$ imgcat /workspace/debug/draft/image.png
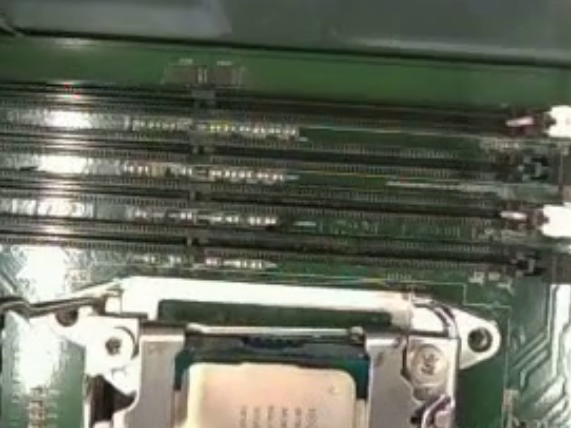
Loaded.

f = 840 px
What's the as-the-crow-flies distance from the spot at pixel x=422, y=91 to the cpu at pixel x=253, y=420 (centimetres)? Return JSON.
{"answer_cm": 8.3}
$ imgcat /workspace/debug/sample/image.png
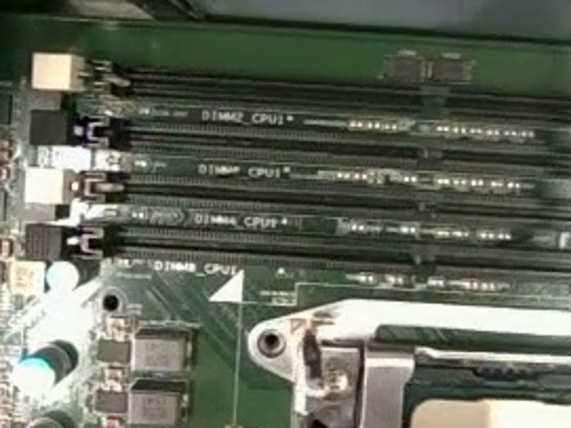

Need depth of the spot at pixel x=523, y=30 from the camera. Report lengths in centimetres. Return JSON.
{"answer_cm": 16.2}
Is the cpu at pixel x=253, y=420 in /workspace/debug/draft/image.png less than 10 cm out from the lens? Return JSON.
{"answer": false}
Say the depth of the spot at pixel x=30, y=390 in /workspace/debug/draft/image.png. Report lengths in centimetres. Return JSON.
{"answer_cm": 19.4}
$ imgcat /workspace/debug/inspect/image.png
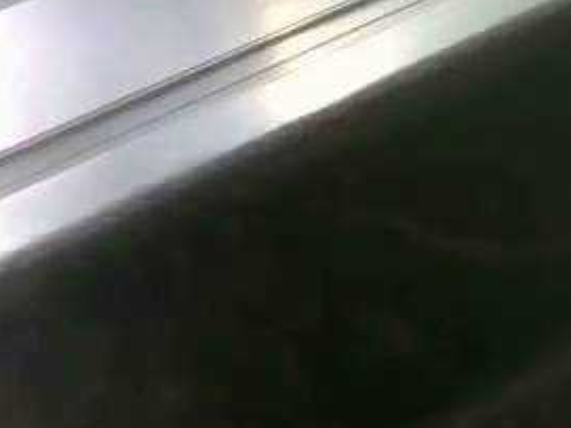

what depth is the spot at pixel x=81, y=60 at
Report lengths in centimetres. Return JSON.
{"answer_cm": 20.0}
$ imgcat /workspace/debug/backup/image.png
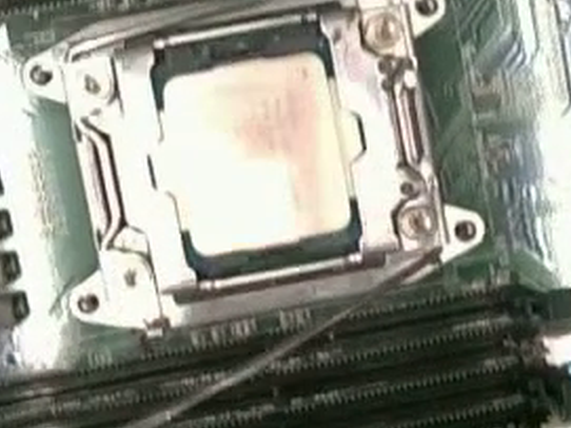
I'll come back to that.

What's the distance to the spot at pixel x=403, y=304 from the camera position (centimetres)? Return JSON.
{"answer_cm": 20.9}
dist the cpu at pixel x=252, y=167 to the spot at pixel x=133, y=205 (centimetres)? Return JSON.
{"answer_cm": 3.0}
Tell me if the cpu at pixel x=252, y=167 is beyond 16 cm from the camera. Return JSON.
{"answer": true}
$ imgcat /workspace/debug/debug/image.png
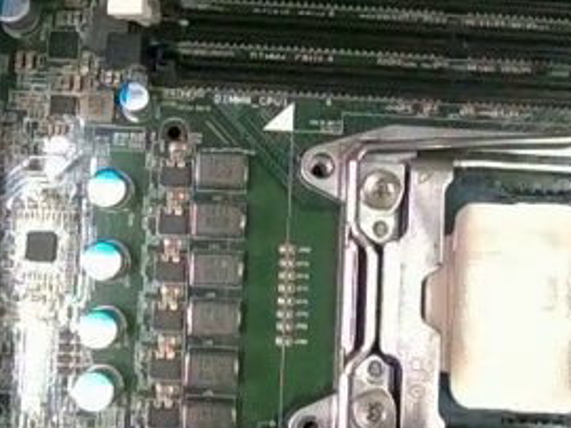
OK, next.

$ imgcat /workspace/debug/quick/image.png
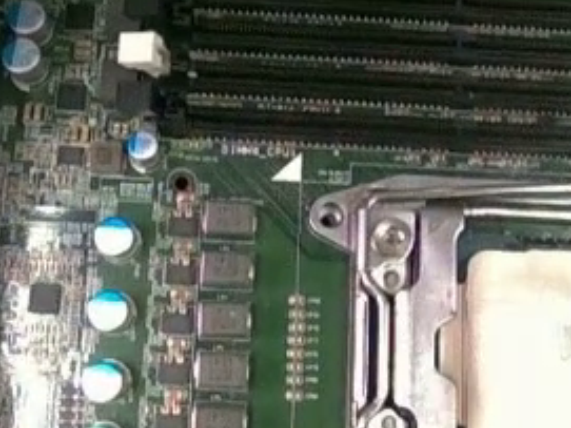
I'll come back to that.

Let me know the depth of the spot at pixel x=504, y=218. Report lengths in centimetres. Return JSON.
{"answer_cm": 18.0}
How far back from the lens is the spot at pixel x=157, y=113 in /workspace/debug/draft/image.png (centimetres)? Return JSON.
{"answer_cm": 18.9}
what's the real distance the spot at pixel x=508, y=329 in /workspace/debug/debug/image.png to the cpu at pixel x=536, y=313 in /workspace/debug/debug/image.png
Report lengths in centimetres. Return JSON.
{"answer_cm": 0.7}
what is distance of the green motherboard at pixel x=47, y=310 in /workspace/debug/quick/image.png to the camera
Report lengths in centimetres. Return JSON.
{"answer_cm": 17.6}
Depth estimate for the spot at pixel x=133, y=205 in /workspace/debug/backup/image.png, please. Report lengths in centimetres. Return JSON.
{"answer_cm": 20.1}
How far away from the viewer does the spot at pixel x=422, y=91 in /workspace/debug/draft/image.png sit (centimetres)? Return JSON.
{"answer_cm": 18.8}
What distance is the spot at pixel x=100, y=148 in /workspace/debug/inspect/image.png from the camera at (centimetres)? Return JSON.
{"answer_cm": 19.4}
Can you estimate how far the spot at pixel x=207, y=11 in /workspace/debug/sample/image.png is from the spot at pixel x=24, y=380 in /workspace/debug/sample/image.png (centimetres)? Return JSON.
{"answer_cm": 8.1}
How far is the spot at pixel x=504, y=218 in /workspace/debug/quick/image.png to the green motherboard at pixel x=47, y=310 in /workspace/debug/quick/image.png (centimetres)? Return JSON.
{"answer_cm": 9.9}
